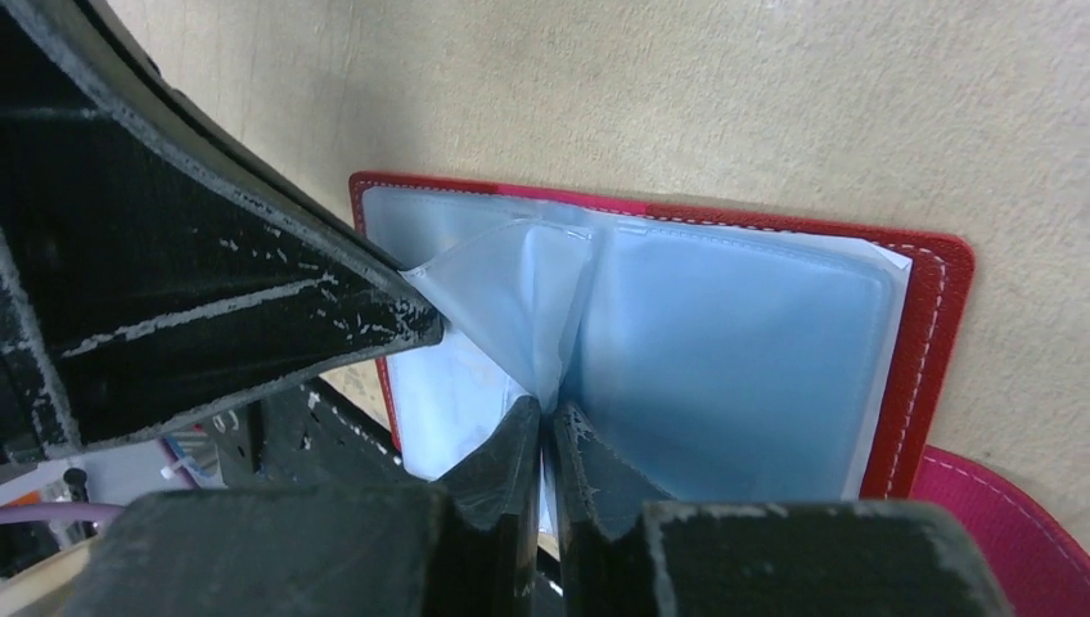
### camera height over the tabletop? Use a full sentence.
The camera is 0.112m above the tabletop.

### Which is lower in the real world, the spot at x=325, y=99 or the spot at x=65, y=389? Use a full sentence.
The one that's lower is the spot at x=325, y=99.

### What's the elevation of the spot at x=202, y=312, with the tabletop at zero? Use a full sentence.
Relative to the tabletop, the height of the spot at x=202, y=312 is 0.063m.

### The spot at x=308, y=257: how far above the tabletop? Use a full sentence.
The spot at x=308, y=257 is 0.043m above the tabletop.

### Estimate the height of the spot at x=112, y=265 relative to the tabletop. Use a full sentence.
The spot at x=112, y=265 is 0.075m above the tabletop.

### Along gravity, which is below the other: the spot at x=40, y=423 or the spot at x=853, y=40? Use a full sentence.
The one that's lower is the spot at x=853, y=40.

